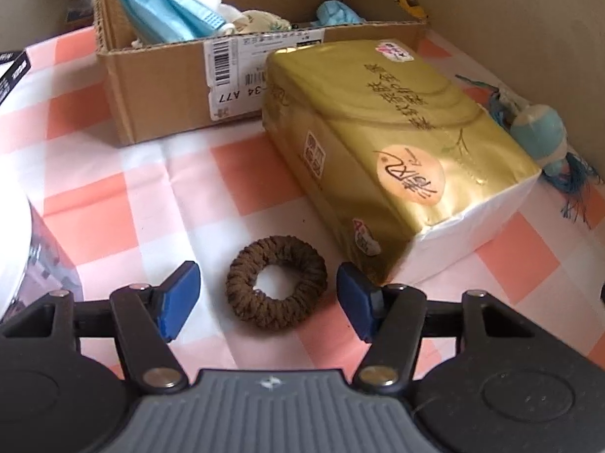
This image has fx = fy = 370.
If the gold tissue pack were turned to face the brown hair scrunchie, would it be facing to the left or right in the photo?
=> left
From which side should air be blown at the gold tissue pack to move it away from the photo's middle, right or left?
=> left
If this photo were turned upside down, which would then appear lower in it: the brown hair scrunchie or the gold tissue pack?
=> the gold tissue pack
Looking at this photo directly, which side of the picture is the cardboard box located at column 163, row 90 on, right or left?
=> left
